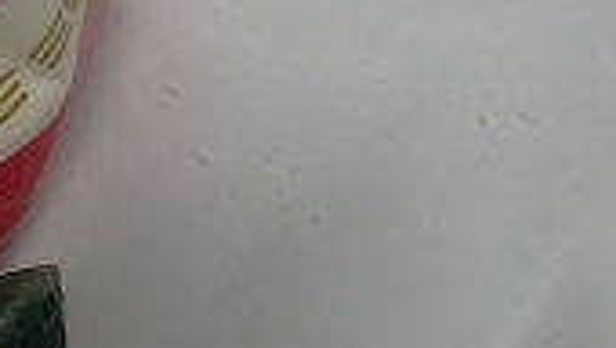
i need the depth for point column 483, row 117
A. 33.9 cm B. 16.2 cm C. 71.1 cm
B
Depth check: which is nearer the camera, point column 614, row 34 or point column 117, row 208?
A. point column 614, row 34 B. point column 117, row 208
B
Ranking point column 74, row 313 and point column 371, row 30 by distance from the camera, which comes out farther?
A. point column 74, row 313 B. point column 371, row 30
B
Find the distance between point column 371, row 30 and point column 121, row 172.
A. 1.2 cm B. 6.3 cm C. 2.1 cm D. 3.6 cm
B
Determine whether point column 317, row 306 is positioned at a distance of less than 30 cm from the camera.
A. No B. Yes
B
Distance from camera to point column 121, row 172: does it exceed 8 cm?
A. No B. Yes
B
